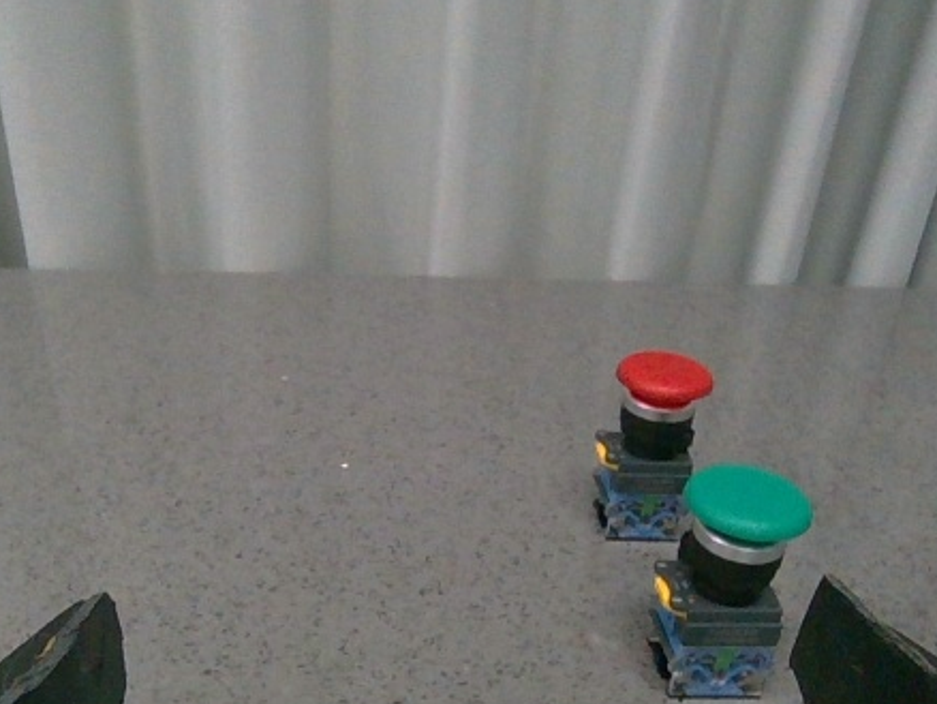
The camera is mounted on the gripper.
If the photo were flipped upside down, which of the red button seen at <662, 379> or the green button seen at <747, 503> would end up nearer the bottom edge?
the red button
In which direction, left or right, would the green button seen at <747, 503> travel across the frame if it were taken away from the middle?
right
